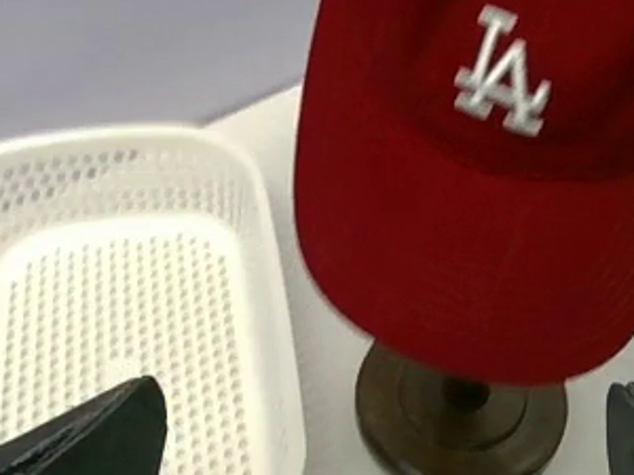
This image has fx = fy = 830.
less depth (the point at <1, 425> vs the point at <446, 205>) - the point at <446, 205>
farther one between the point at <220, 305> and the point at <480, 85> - the point at <220, 305>
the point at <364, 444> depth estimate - 58.2 cm
